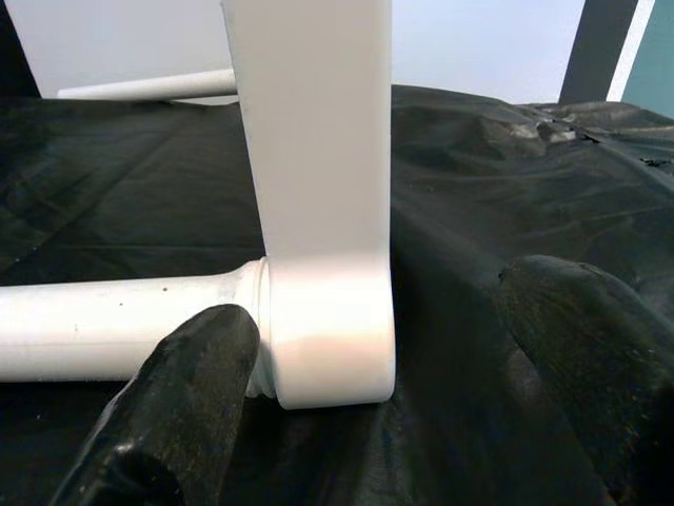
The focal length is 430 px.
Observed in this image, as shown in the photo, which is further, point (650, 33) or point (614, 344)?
point (650, 33)

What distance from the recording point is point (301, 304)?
4.31 inches

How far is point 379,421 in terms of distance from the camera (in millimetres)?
118

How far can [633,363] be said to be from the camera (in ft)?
0.20

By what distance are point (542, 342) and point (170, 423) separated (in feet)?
0.22

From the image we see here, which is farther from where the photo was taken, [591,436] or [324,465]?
[324,465]

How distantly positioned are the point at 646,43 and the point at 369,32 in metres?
0.63

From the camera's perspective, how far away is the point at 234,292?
11.6cm

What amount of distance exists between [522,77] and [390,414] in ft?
1.79

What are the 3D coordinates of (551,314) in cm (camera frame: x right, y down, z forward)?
(4.0, 1.3, 7.9)

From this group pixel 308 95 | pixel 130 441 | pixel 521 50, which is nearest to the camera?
pixel 130 441

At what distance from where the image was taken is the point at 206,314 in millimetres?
91

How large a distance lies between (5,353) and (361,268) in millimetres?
98

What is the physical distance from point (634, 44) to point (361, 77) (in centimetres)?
62.1

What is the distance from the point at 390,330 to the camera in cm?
10.9

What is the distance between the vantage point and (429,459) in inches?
4.27

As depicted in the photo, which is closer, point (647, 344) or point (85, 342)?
point (647, 344)

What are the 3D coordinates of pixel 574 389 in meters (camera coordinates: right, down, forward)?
(0.041, 0.025, 0.073)

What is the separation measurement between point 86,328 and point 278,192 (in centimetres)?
6.5

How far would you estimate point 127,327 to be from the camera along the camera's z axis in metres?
0.11

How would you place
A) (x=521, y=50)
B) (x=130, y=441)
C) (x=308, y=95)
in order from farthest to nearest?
(x=521, y=50), (x=308, y=95), (x=130, y=441)

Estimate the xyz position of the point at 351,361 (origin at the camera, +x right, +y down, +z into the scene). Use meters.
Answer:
(0.003, 0.029, 0.108)

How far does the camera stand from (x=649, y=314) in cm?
6.5
